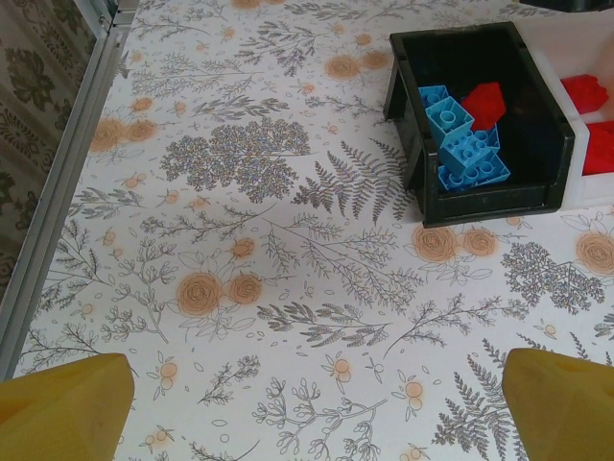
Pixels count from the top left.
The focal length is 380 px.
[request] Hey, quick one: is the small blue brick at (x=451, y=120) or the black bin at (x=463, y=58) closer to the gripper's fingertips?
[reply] the small blue brick
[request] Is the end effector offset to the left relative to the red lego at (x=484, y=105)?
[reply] yes
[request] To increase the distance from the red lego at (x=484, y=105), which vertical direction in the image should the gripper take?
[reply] down
